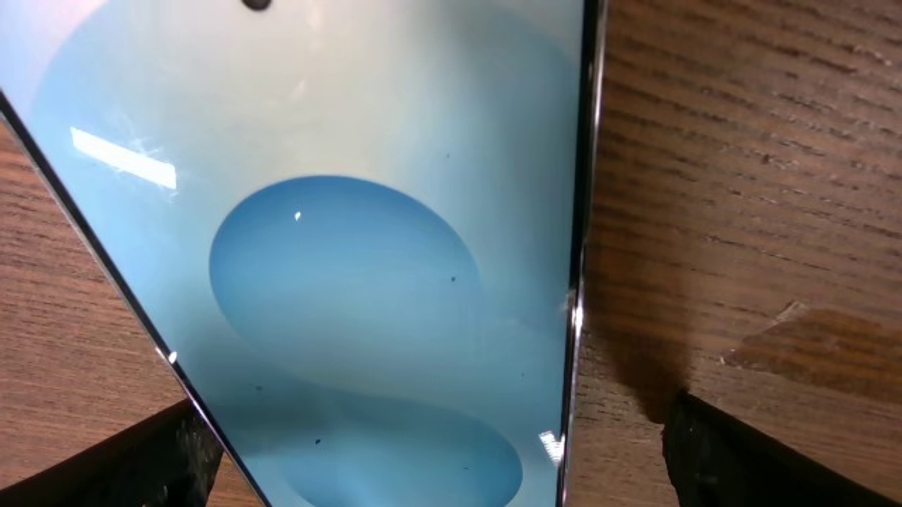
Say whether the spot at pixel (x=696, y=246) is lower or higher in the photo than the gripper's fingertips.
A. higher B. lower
A. higher
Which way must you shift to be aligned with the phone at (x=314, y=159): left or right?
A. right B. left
B. left
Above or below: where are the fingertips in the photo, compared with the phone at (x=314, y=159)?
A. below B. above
A. below
